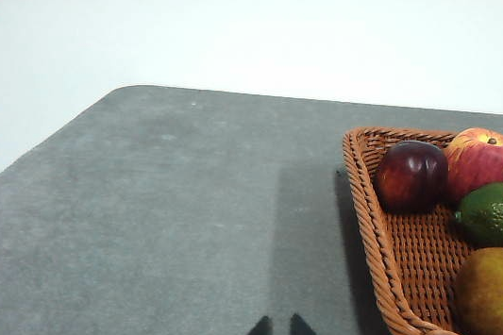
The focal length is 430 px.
Query: Exceeds 35 millimetres in width: the dark purple fruit at (410, 176)?
Result: Yep.
Query: depth from camera for the dark purple fruit at (410, 176)
Reply in plain English.
Result: Depth: 362 millimetres.
Query: Find the depth of the red apple at (483, 159). Reply in plain English.
Result: Roughly 360 millimetres.
